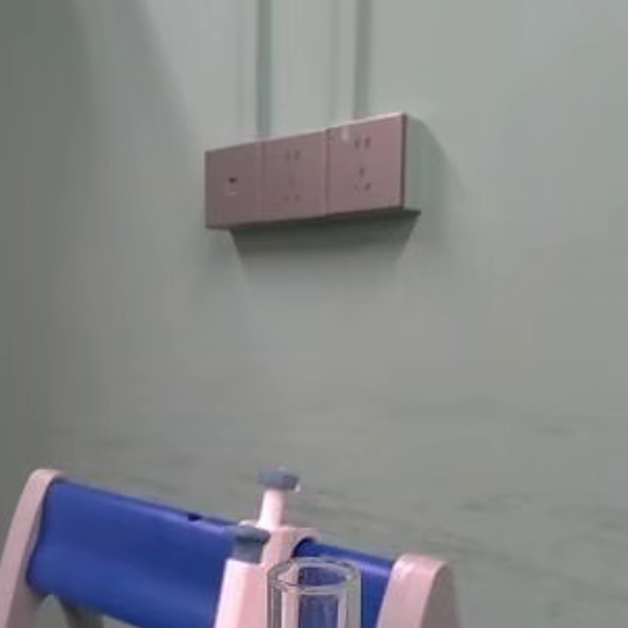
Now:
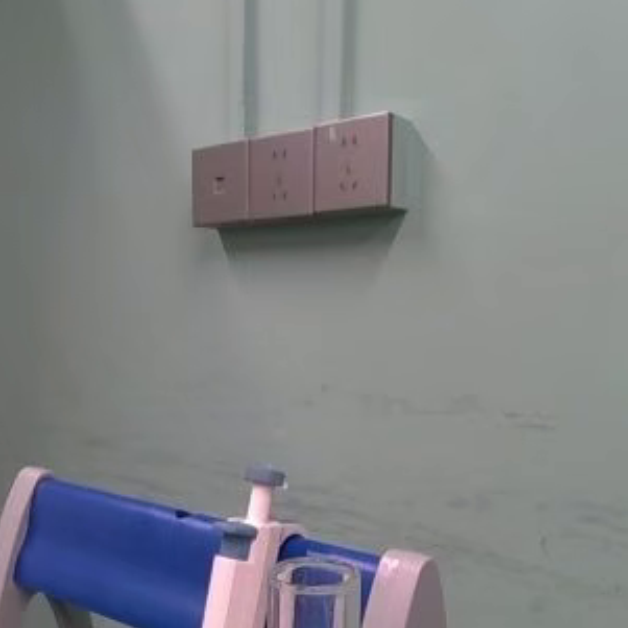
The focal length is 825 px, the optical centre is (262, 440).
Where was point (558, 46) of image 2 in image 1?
[573, 46]
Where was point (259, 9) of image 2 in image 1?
[272, 10]
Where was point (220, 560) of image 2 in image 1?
[232, 563]
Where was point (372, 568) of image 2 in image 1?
[384, 572]
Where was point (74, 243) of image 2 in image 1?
[86, 244]
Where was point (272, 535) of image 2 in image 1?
[285, 538]
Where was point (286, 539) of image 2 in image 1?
[299, 543]
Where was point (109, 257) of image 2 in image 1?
[121, 259]
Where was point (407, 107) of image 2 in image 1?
[421, 108]
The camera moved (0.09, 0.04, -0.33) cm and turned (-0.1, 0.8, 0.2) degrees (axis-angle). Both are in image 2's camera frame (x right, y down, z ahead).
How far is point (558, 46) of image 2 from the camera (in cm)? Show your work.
Same point in image 1: (573, 46)
Lens distortion: small
With the camera's turn undone = (573, 46) rotated by (0.1, -0.8, -0.2) degrees = (559, 45)
Disparity in x = 559 - 558 = 1 px, too small to triangulate
Estimated depth: about 68.9 cm
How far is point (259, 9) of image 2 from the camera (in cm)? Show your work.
Same point in image 1: (272, 10)
Lens distortion: small
With the camera's turn undone = (272, 10) rotated by (0.1, -0.8, -0.2) degrees = (259, 8)
Disparity in y = 8 - 9 = -1 px, too small to triangulate
Estimated depth: about 89.1 cm
